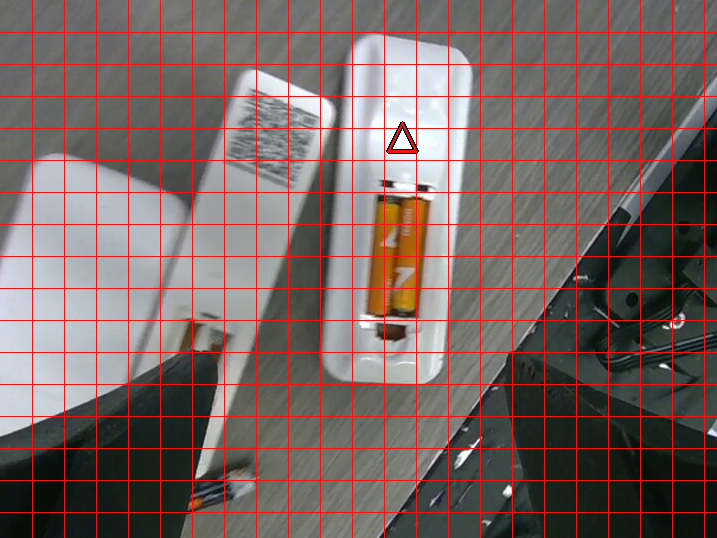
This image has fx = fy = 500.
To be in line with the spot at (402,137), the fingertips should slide 0.6 in right.
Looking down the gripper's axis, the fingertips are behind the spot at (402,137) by 3.3 in.
